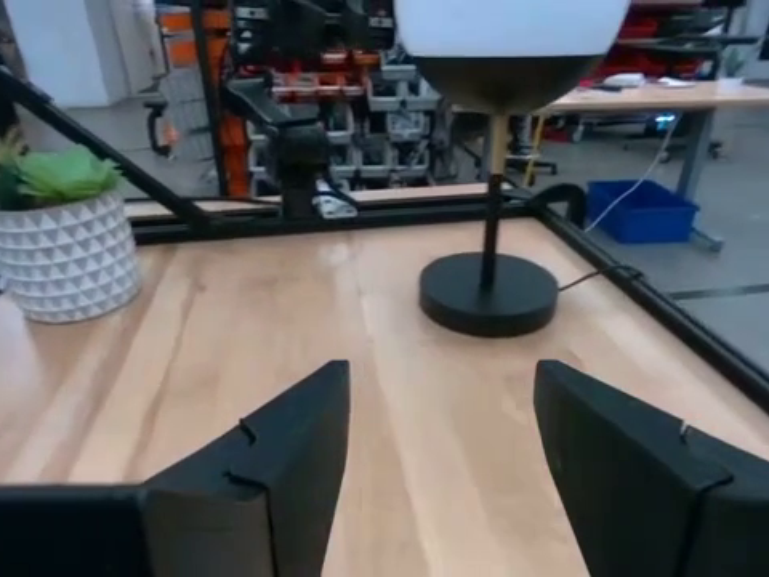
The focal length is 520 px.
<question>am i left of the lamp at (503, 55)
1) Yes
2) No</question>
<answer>1) Yes</answer>
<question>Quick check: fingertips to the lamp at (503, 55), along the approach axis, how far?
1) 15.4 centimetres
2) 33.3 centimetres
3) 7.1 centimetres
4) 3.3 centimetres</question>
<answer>2) 33.3 centimetres</answer>
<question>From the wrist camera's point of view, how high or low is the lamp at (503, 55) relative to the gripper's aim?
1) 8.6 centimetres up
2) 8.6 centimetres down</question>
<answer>1) 8.6 centimetres up</answer>
